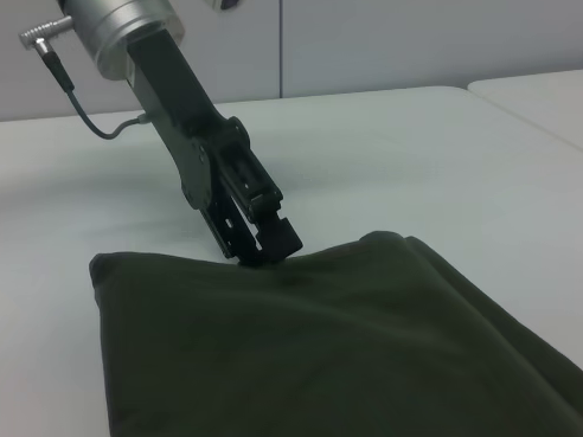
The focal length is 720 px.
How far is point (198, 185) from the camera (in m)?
0.448
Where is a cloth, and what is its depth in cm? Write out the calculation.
Pixel: (351, 374)
Edges: (104, 369), (577, 369)
Apparent size = 577 - 104 = 473 px
Real size: about 22.9 cm
Distance = focal length * real size / apparent size = 720 * 22.9 / 473 = 34.9 cm
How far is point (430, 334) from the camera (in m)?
0.370
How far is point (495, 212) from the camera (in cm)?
51.8
